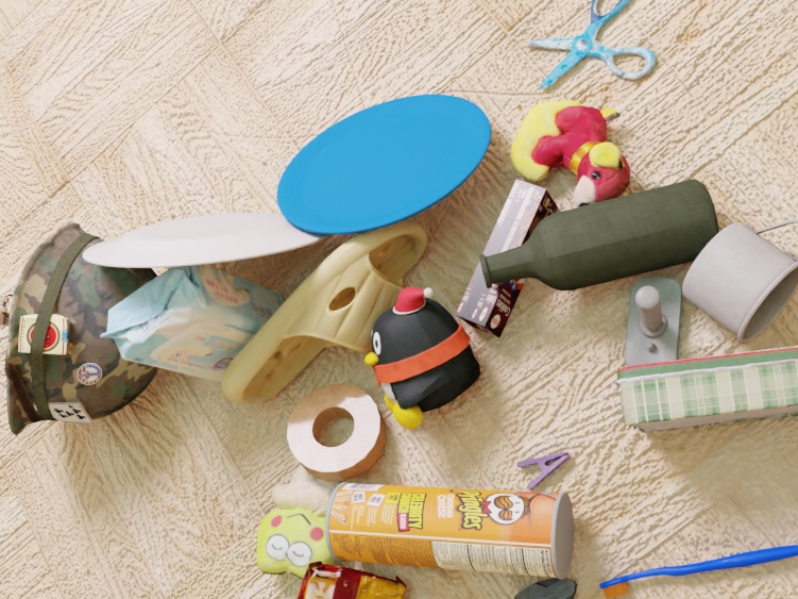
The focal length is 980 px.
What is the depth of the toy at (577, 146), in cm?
93.4
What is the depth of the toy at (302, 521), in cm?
96.0
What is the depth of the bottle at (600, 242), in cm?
87.5
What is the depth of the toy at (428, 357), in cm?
91.6
